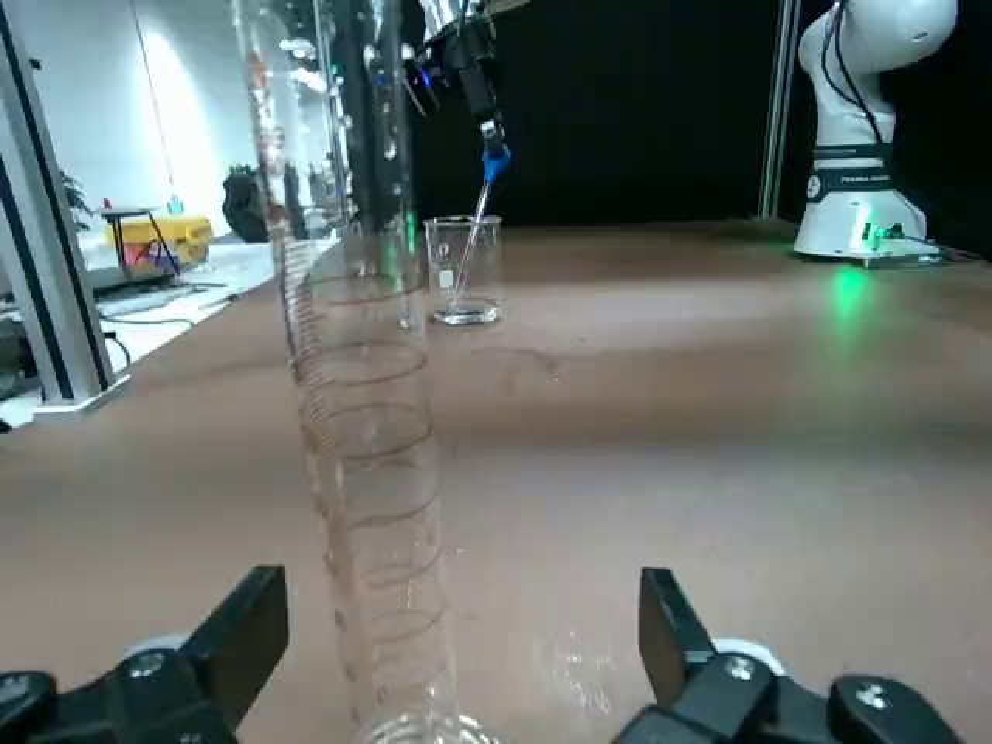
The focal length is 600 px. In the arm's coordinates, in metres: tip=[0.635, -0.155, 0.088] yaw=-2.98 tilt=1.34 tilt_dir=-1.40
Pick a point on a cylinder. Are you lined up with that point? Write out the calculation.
Cylinder: at (321, 61)
Going straight down, the gripper lands at: (466, 575)
Gap right in the image ≈ -0.017 m
Gap up in the image ≈ -0.006 m, ignoring height (the point only appears above the landing spot because of the viewpoint)
Image right, in the arm's axes = (cos(yaw), sin(yaw)) = (cos(-2.98), sin(-2.98)) = (-0.987, -0.161)
Image up, in the arm's axes = (-sin(yaw), cos(yaw)) = (0.161, -0.987)
Move = gap right × image right + gap up × image up = -0.017 × (-0.987, -0.161) + (-0.006) × (0.161, -0.987) = (0.016, 0.009) m
Target = tip + move = (0.635, -0.155) + (0.016, 0.009) = (0.651, -0.146) m
Length of the move = √(0.016² + 0.009²) = 0.018 m
Lined up (within 0.02 m)? 0.018 < 0.02, so yes
